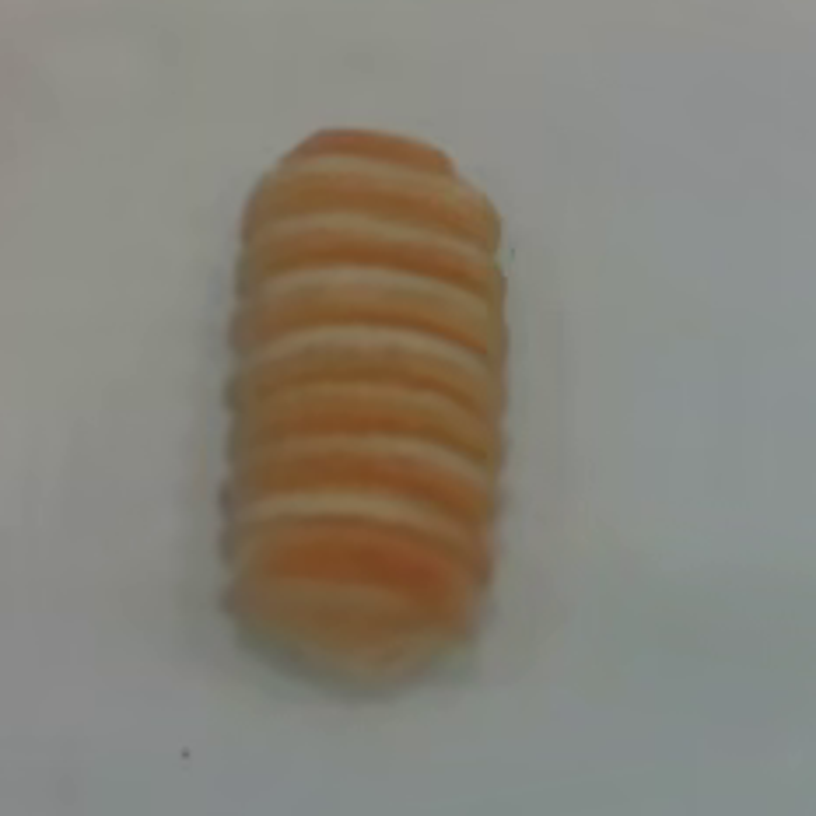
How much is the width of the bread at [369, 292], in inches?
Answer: 2.4
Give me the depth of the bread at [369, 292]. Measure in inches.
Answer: 19.4
